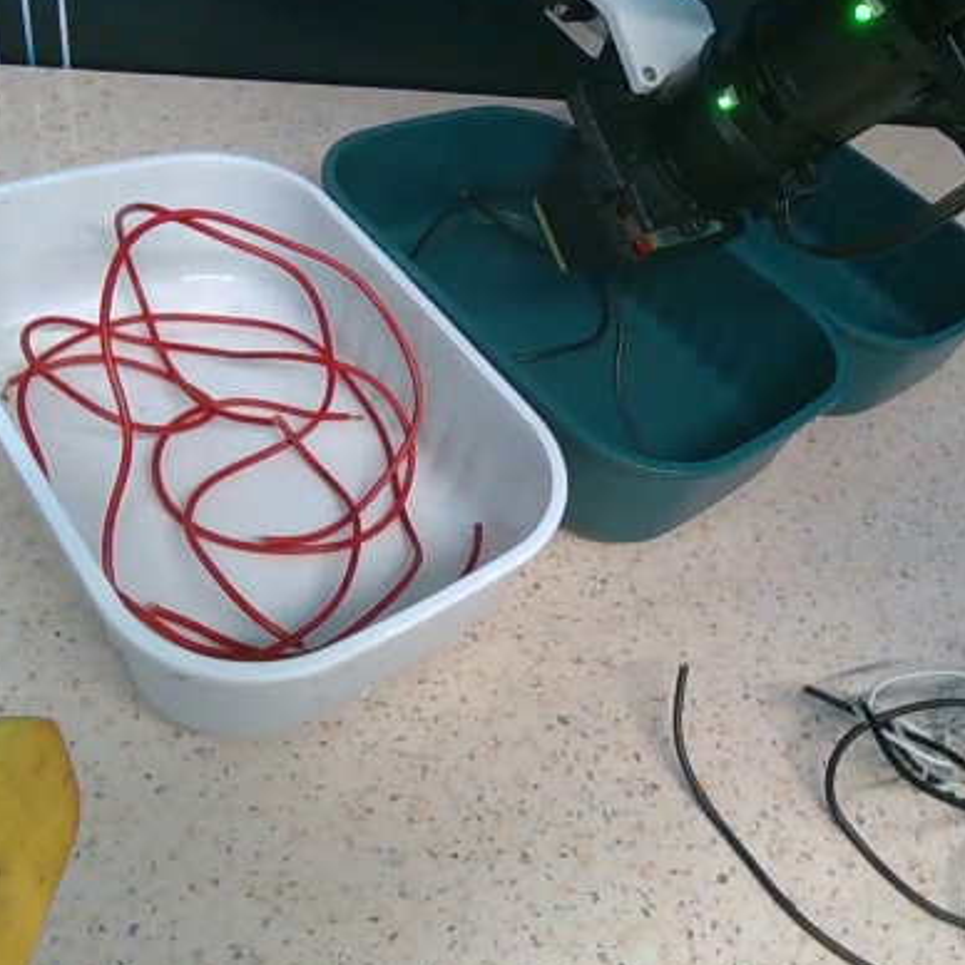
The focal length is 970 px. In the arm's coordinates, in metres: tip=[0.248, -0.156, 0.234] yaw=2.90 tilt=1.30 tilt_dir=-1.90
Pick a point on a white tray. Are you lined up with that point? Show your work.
White tray: at (488, 411)
Going straight down, the gripper lands: below the image
Offset right in the image: about 0.021 m
Offset up in the image: about 0.228 m
Image right, in the arm's axes = (cos(yaw), sin(yaw)) = (cos(2.90), sin(2.90)) = (-0.971, 0.239)
Image up, in the arm's axes = (-sin(yaw), cos(yaw)) = (-0.239, -0.971)
Move = offset right * image right + offset up * image up = 0.021 * (-0.971, 0.239) + 0.228 * (-0.239, -0.971) = (-0.075, -0.216) m
Goal = tip + move = (0.248, -0.156) + (-0.075, -0.216) = (0.173, -0.372) m
Length of the move = sqrt((-0.075)^2 + (-0.216)^2) = 0.229 m
Lined up (within 0.02 m)? 0.229 >= 0.02, so no
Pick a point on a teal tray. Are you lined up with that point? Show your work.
Teal tray: at (712, 386)
Going straight down, the gripper lands: below the image
Offset right in the image: about 0.143 m
Offset up in the image: about 0.329 m
Image right, in the arm's axes = (cos(yaw), sin(yaw)) = (cos(2.90), sin(2.90)) = (-0.971, 0.239)
Image up, in the arm's axes = (-sin(yaw), cos(yaw)) = (-0.239, -0.971)
Move = offset right * image right + offset up * image up = 0.143 * (-0.971, 0.239) + 0.329 * (-0.239, -0.971) = (-0.217, -0.285) m
Goal = tip + move = (0.248, -0.156) + (-0.217, -0.285) = (0.031, -0.441) m
Length of the move = sqrt((-0.217)^2 + (-0.285)^2) = 0.358 m
Lined up (within 0.02 m)? 0.358 >= 0.02, so no
